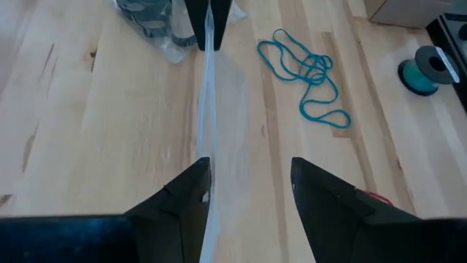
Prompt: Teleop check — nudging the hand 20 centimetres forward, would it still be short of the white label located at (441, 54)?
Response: yep

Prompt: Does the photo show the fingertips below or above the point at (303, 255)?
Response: The fingertips appear above the point at (303, 255) in the photo.

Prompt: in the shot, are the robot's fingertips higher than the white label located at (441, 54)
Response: Nope.

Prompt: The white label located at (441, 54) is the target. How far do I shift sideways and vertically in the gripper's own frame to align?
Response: It's 300 millimetres to the right and 38 millimetres up in the gripper's frame.

